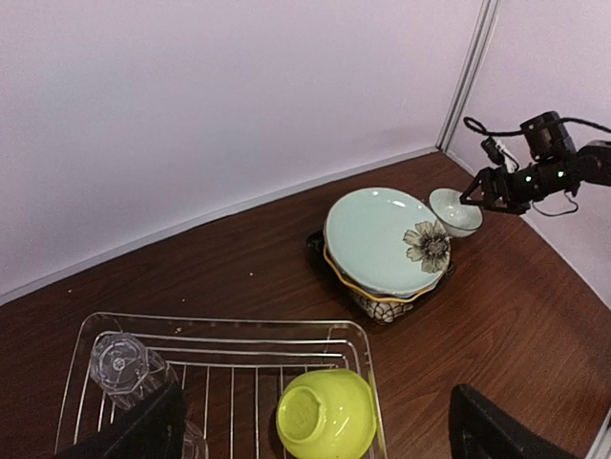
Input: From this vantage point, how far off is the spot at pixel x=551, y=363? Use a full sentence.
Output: From the viewpoint of this photo, the spot at pixel x=551, y=363 is 16.1 inches away.
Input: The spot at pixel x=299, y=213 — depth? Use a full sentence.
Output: The spot at pixel x=299, y=213 sits 22.9 inches from the camera.
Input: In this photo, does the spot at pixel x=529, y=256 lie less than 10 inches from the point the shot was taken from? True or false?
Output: false
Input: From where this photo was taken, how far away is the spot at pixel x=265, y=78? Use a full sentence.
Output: Measured from the camera, the spot at pixel x=265, y=78 is 17.9 inches away.
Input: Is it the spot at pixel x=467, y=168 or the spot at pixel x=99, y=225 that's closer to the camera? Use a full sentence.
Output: Of the spot at pixel x=467, y=168 and the spot at pixel x=99, y=225, the one in front from the camera's view is the spot at pixel x=99, y=225.
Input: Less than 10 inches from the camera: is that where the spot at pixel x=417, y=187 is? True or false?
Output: false
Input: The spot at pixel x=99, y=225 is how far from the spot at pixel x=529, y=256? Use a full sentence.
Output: The actual distance between the spot at pixel x=529, y=256 and the spot at pixel x=99, y=225 is close to 32.1 inches.
